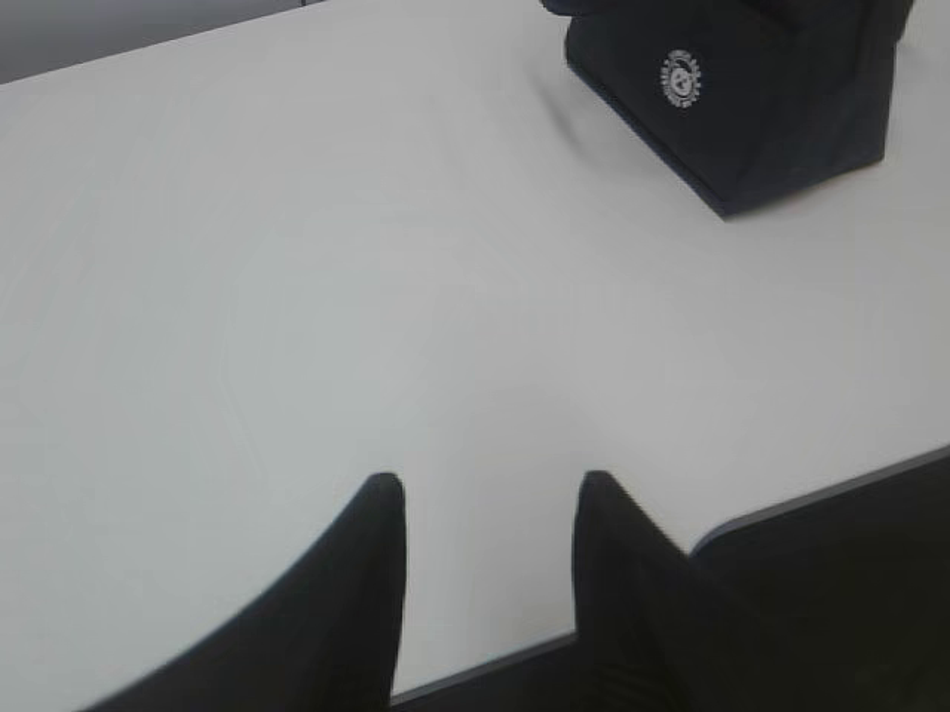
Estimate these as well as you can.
> need the TCP aimed at the round white logo, camera frame up or down?
Up.
> Q: how far are the fingertips from the bag at x=760, y=97? Answer in cm.
36.1cm.
> If the hand keeps moving straight where it points, how far until the fingertips are level with the round white logo? Answer in cm.
38.5cm.
> How far do I shift left or right to line up with the round white logo? Answer in cm.
12.2cm to the right.
